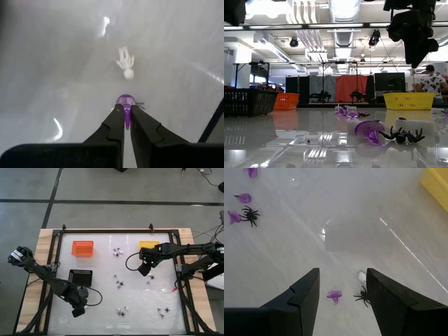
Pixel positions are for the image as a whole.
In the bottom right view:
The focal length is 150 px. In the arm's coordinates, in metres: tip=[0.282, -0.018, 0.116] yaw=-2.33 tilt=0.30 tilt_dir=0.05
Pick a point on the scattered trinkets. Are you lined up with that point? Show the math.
Scattered trinkets: pixel (253, 216)
Going straight down, the gripper lands at: (358, 252)
Gap right in the picture ≈ -0.164 m
Gap up in the picture ≈ 0.054 m
Picture right, in the arm's axes = (cos(yaw), sin(yaw)) = (cos(-2.33), sin(-2.33)) = (-0.688, -0.725)
Picture up, in the arm's axes = (-sin(yaw), cos(yaw)) = (0.725, -0.688)
Move = gap right × picture right + gap up × picture up = -0.164 × (-0.688, -0.725) + 0.054 × (0.725, -0.688) = (0.152, 0.082) m
Goal = tip + move = (0.282, -0.018) + (0.152, 0.082) = (0.434, 0.064) m
Distance to move = √(0.152² + 0.082²) = 0.173 m
Lined up (within 0.02 m)? 0.173 ≥ 0.02, so no
